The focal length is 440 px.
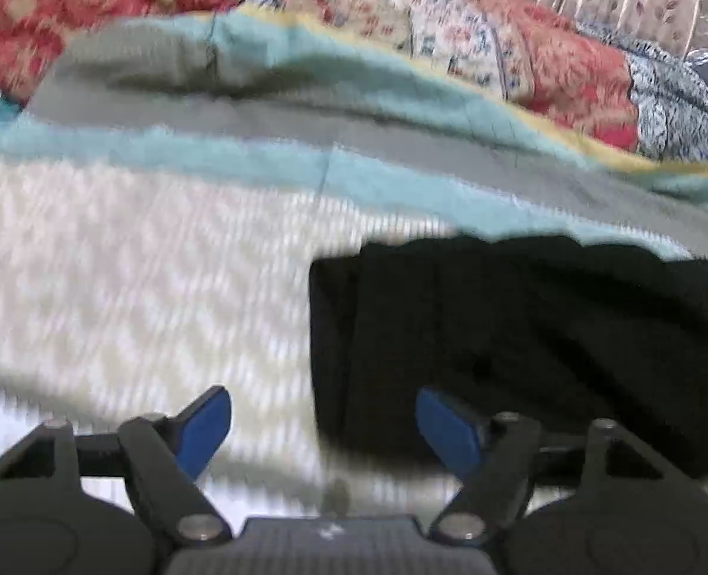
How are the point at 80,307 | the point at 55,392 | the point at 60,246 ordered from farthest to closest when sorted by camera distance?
the point at 60,246
the point at 80,307
the point at 55,392

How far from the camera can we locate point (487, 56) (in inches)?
21.70

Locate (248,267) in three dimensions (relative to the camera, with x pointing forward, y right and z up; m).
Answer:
(0.324, -0.079, 0.015)

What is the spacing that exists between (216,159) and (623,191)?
1.721 ft

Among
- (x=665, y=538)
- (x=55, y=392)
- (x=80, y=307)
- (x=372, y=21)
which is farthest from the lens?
(x=372, y=21)

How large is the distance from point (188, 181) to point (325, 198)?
0.451ft

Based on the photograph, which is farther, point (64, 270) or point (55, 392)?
point (64, 270)

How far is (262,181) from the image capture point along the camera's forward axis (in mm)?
425

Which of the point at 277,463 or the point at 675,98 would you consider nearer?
the point at 277,463

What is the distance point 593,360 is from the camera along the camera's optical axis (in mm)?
244

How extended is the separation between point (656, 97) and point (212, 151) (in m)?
0.747

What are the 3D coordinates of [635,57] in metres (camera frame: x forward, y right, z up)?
(0.614, 0.526, 0.423)

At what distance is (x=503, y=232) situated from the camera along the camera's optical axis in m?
0.429

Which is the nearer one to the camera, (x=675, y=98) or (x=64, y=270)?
(x=64, y=270)

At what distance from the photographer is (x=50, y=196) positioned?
0.360m

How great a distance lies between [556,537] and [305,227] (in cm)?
34.1

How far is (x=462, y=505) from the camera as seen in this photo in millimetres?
65

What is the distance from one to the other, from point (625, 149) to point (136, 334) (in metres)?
0.721

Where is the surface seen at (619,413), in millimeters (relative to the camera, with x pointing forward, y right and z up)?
(238, 170, -79)

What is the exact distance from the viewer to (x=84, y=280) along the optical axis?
0.924 feet

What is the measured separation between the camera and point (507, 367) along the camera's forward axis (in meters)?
0.246

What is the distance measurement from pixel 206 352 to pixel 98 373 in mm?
70

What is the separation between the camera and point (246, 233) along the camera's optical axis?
356 mm
